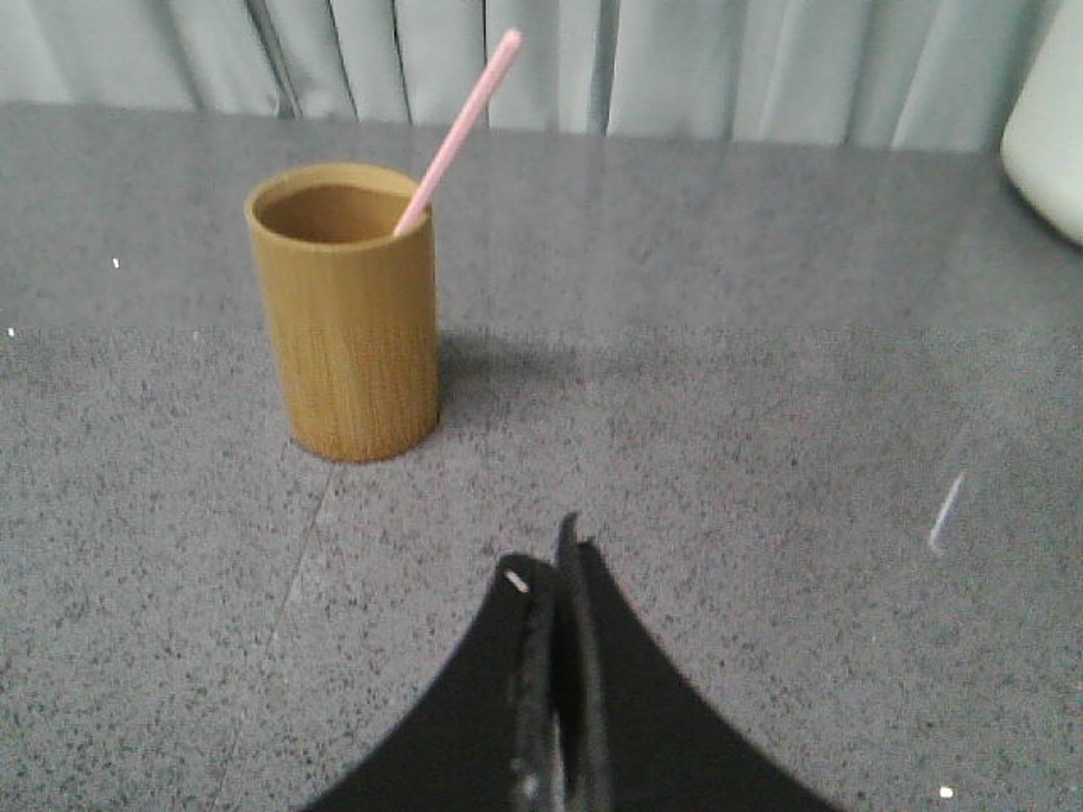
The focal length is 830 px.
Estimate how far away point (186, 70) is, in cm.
75.1
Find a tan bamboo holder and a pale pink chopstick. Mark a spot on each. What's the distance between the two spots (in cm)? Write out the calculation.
Tan bamboo holder: at (347, 312), depth: about 36.6 cm
Pale pink chopstick: at (459, 129), depth: about 33.9 cm
Offset in the image plane: about 8.8 cm
Depth offset = 36.6 - 33.9 = 2.7 cm
Total distance = sqrt(offset in the image plane^2 + depth offset^2) = sqrt(8.8^2 + 2.7^2) = 9.2 cm
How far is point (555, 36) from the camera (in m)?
0.715
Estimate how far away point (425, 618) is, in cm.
36.0
